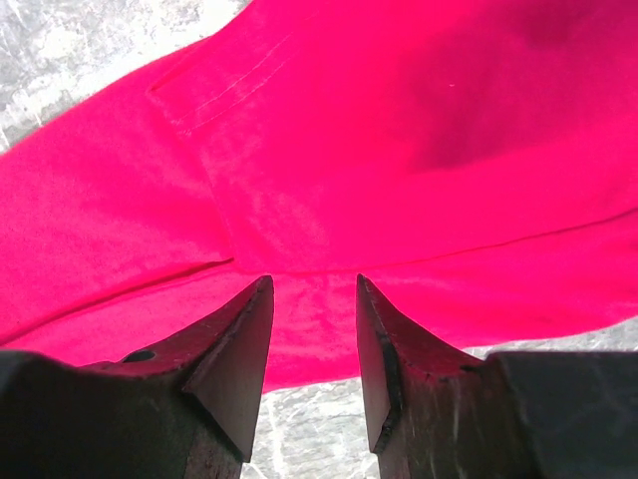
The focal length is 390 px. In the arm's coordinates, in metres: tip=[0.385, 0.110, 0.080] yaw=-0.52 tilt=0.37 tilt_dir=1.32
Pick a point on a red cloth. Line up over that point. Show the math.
Red cloth: at (440, 150)
Spot straight below the gripper: (329, 216)
Gap right in the image ~ 0.051 m
Gap up in the image ~ 0.035 m
Image right, in the arm's axes = (cos(yaw), sin(yaw)) = (cos(-0.52), sin(-0.52)) = (0.868, -0.497)
Image up, in the arm's axes = (-sin(yaw), cos(yaw)) = (0.497, 0.868)
Move = gap right * image right + gap up * image up = 0.051 * (0.868, -0.497) + 0.035 * (0.497, 0.868) = (0.062, 0.005) m
New position = tip + move = (0.385, 0.110) + (0.062, 0.005) = (0.447, 0.115) m
Length of the move = sqrt(0.062**2 + 0.005**2) = 0.062 m
Already lined up (within 0.02 m)? 0.062 >= 0.02, so no
